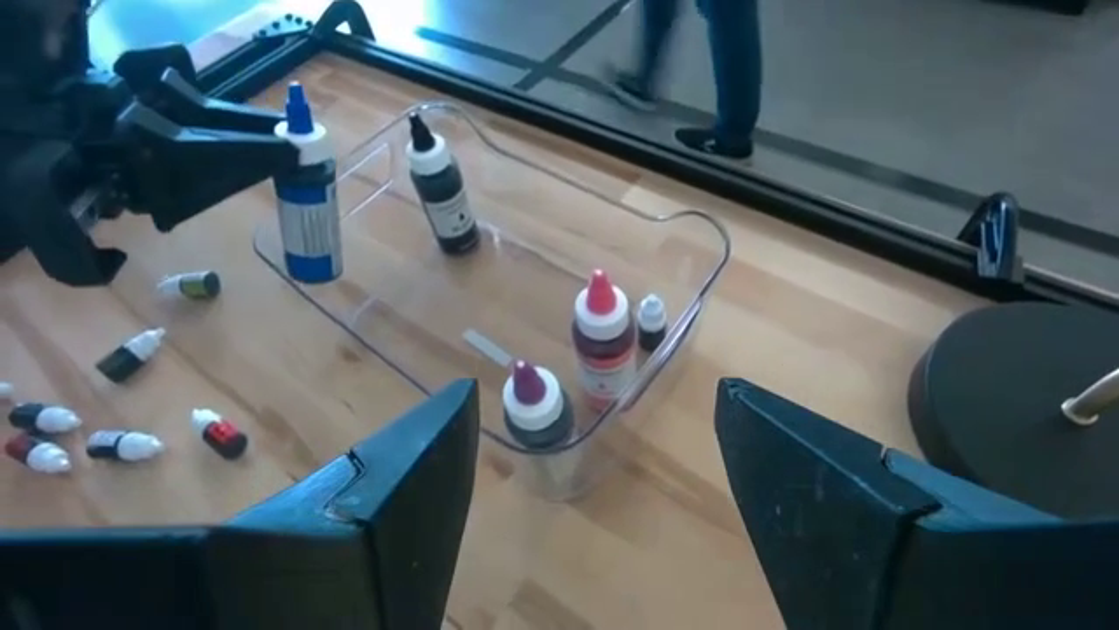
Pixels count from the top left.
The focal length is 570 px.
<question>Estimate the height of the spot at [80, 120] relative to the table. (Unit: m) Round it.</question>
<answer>0.20 m.</answer>
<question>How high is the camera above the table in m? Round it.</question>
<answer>0.34 m.</answer>
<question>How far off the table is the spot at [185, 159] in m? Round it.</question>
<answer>0.18 m.</answer>
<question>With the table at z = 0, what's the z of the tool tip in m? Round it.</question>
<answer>0.24 m.</answer>
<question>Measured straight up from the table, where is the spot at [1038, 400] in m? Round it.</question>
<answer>0.03 m.</answer>
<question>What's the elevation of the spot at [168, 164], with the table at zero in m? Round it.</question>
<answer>0.18 m.</answer>
